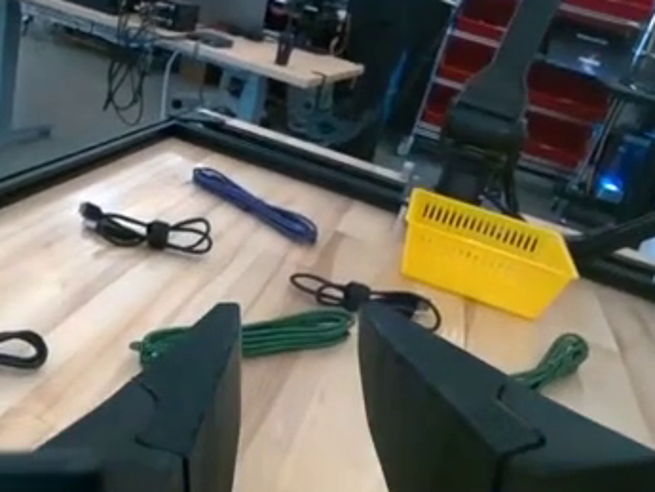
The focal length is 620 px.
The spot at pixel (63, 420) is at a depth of 30.5 cm.
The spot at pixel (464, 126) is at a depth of 69.2 cm.
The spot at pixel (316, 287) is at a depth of 52.0 cm.
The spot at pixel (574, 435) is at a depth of 6.5 cm.
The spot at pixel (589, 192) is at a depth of 400.9 cm.
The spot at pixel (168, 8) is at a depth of 207.0 cm.
